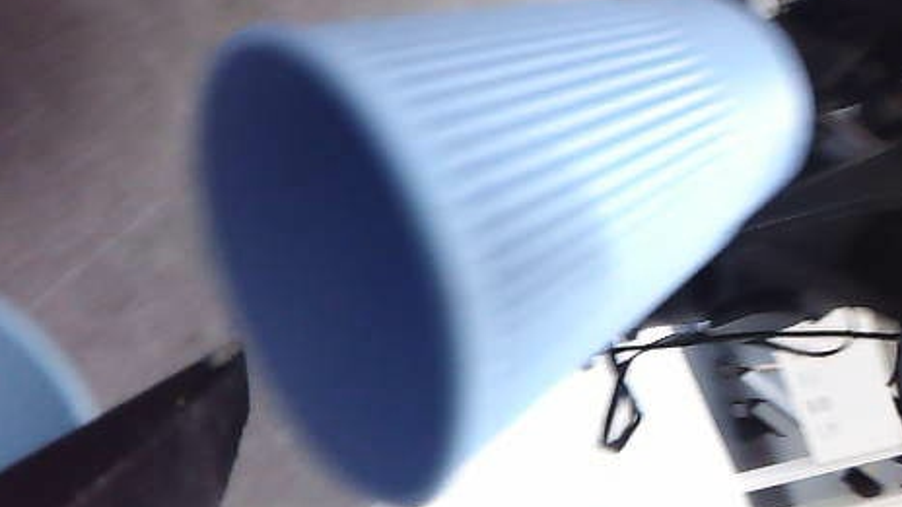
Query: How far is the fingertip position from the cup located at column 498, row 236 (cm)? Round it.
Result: roughly 3 cm
